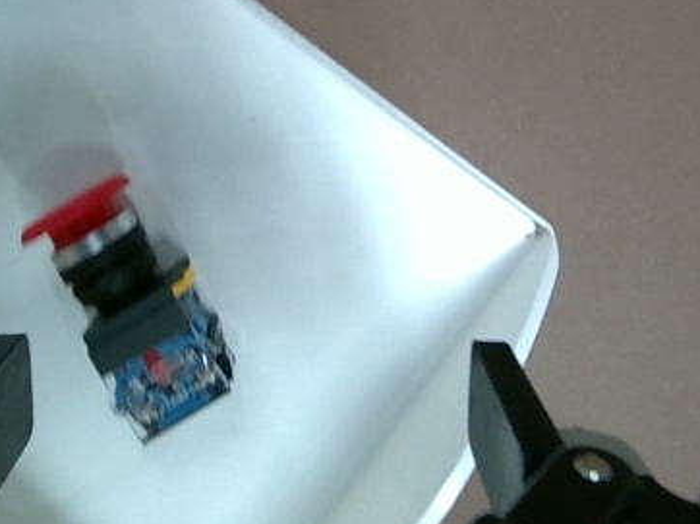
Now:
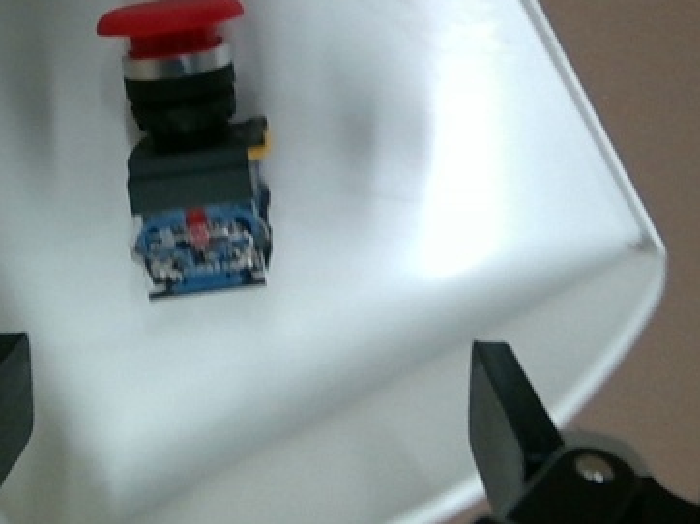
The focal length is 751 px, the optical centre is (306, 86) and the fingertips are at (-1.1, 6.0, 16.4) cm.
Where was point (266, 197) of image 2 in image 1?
[212, 319]
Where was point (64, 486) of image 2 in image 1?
out of view
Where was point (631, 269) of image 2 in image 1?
[536, 254]
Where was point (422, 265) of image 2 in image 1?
[371, 320]
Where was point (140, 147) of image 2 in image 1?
[94, 321]
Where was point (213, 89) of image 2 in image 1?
[128, 250]
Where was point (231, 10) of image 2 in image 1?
[119, 183]
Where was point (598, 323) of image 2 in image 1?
[521, 310]
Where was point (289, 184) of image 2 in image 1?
[231, 300]
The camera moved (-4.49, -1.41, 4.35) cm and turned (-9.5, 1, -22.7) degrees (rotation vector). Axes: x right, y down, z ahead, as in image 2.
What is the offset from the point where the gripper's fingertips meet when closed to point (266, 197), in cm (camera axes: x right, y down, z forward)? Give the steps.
Match in image 1: (212, 319)
Lens distortion: small
Corrected for the turn = (212, 319) rotated by (9.5, -1, 22.7) degrees = (146, 137)
Disparity in x = 146 - 266 = -120 px
Pixels from centre = 146 - 306 = -160 px
Depth = (focal length * move right - pixels from centre * move ahead) / disparity = (751 * (-4.49) - (-160) * 4.35) / (-120) = (-3371.99 - (-696)) / (-120) = -2675.99 / (-120) = 22.3 cm
Right of the camera = (x - centre x) * depth / focal length = (266 - 306) * 22.3 / 751 = -1.2 cm
Down from the camera = (y - centre y) * depth / focal length = (197 - 86) * 22.3 / 751 = 3.3 cm
Offset = (right, down, depth) - fingertips = (-1.2, 3.3, 22.3) - (-1.1, 6.0, 16.4) = (-0.1, -2.7, 5.9) cm
Between the fingers? no
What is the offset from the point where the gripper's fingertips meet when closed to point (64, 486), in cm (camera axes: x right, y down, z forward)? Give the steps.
Match in image 1: out of view, so can't triangulate
Depth by eye ~ 24.4 cm
Right of the camera ~ -7.9 cm
Down from the camera ~ 13.2 cm
Offset = (right, down, depth) - fingertips = (-7.9, 13.2, 24.4) - (-1.1, 6.0, 16.4) = (-6.8, 7.2, 8.0) cm
Between the fingers? no
